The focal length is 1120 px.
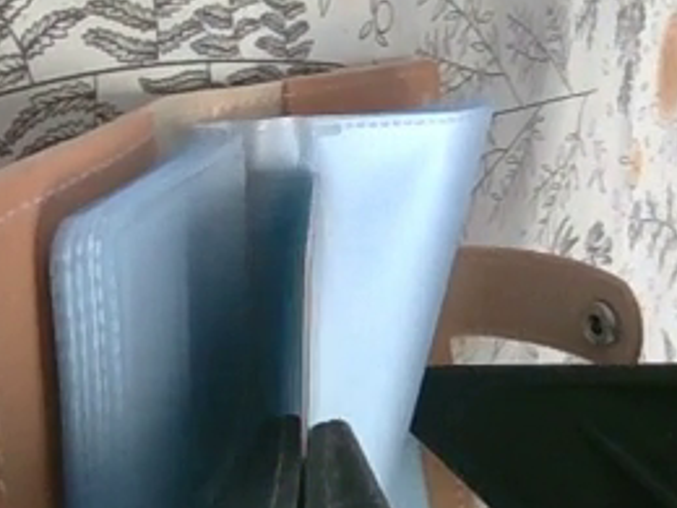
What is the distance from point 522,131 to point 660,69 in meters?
0.14

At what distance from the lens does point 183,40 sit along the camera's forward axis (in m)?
0.16

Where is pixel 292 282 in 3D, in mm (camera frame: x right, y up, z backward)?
(-6, -4, -152)

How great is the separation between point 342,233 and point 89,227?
6.6 centimetres

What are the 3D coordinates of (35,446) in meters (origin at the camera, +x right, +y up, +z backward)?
(-0.026, -0.017, -0.095)

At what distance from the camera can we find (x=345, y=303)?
167 millimetres

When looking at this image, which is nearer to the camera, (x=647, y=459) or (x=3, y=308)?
(x=3, y=308)

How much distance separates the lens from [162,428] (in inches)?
4.56

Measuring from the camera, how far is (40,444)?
9.6 centimetres

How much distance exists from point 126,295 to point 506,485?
12.7cm

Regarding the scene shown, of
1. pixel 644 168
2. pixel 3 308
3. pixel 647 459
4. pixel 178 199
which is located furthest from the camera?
pixel 644 168

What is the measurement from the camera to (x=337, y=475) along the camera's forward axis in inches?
4.58

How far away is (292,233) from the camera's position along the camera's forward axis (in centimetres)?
15.0

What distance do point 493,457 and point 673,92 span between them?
25.0 cm

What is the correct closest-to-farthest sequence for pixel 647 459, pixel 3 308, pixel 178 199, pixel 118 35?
pixel 3 308 → pixel 178 199 → pixel 118 35 → pixel 647 459

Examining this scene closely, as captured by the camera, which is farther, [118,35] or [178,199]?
[118,35]

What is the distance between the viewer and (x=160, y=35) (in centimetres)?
15.6

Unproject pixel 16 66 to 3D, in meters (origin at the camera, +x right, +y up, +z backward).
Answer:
(-0.038, 0.022, -0.133)

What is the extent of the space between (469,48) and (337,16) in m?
0.06

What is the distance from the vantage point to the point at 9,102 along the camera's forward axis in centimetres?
13.3

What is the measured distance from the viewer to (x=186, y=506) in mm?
125

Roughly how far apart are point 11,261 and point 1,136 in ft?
0.15
